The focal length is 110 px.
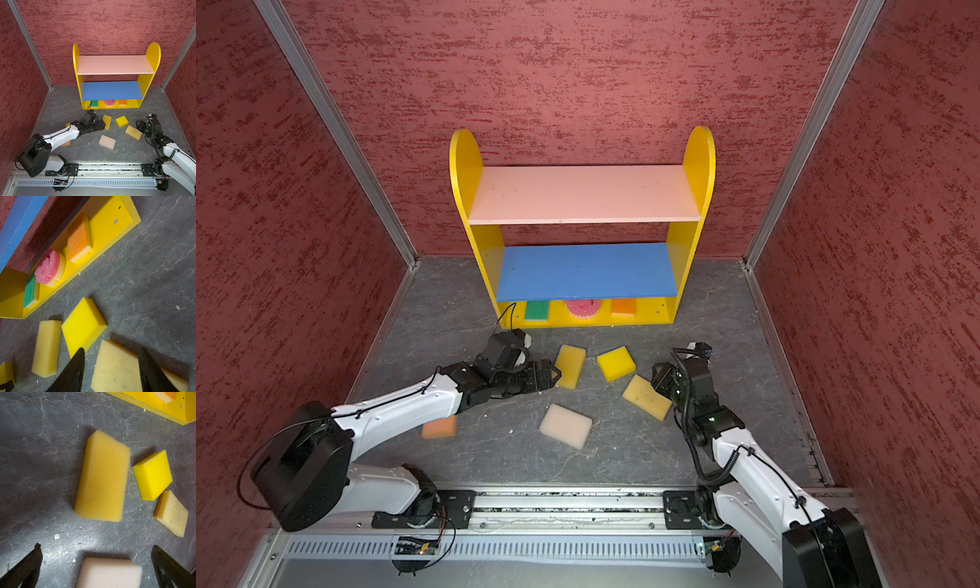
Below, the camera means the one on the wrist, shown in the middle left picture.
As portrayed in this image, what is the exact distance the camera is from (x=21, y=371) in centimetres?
38.4

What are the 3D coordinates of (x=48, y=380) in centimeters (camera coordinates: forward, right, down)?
(28.1, -11.6, 19.2)

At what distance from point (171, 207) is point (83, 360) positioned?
0.795 feet

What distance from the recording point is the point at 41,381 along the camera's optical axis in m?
0.299

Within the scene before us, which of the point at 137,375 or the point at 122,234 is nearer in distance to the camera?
the point at 137,375

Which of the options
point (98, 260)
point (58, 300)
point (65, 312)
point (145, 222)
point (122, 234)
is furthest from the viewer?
point (58, 300)

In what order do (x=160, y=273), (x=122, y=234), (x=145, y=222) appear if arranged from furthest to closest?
(x=122, y=234), (x=145, y=222), (x=160, y=273)

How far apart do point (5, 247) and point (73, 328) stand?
7.10 inches

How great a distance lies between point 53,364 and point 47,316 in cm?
13.6

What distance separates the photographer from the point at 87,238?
259mm

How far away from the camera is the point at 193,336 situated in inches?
4.68

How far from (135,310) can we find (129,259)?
0.297 ft

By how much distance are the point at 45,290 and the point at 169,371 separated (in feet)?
1.201

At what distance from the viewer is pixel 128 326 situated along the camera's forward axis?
174mm

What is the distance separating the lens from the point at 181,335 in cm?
12.7

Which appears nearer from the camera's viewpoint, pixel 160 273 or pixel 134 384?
pixel 134 384

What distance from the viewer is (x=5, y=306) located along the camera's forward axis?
1.413 ft

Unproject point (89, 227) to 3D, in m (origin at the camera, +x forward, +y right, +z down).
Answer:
(0.287, -0.021, -0.164)

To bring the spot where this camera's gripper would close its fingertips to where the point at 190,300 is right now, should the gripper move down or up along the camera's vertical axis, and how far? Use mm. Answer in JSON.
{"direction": "up", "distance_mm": 40}

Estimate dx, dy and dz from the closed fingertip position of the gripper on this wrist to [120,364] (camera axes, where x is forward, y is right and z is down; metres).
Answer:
(0.054, 0.022, 0.042)

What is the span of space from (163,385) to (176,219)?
20.7 cm

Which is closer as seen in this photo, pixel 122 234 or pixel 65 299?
pixel 122 234

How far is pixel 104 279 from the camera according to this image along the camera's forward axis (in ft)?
0.760

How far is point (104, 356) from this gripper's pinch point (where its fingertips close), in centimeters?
8.3

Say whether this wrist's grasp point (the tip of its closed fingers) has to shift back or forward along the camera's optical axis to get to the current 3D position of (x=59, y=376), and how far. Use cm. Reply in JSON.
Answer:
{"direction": "back", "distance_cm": 2.6}

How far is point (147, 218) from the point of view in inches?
7.65

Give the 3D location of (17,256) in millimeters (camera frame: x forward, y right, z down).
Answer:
(616, -416, -183)
